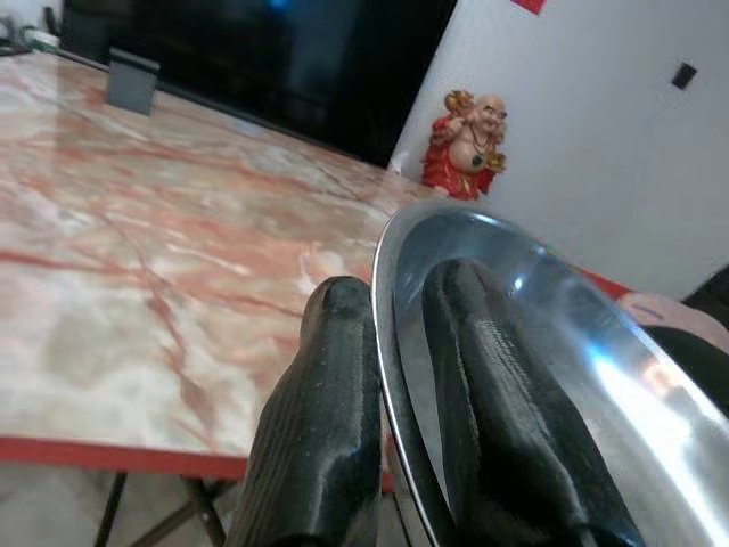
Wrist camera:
Operator: Is the spot at pixel <335, 282> nearer to the camera than the spot at pixel <609, 417>, or the other way round?
a. the spot at pixel <609, 417>
b. the spot at pixel <335, 282>
Robot: b
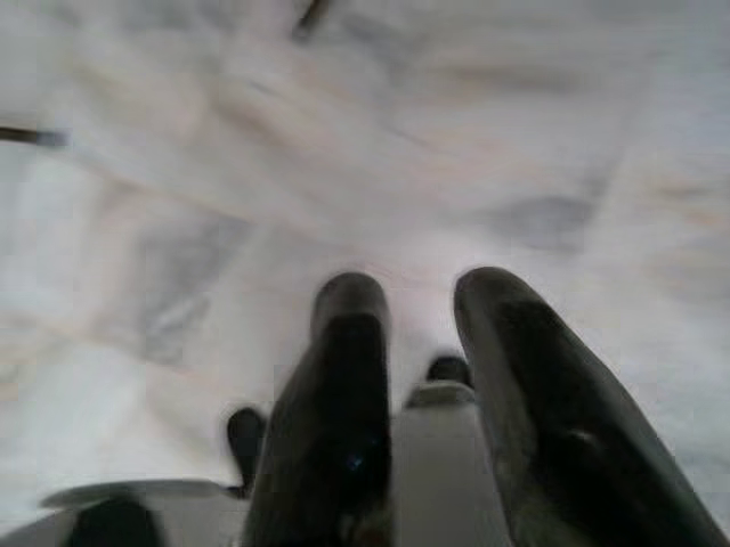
Operator: Is the spot at pixel <5, 293> nearer to the camera than the spot at pixel <614, 178>, or the other way round?
a. the spot at pixel <614, 178>
b. the spot at pixel <5, 293>
Robot: a
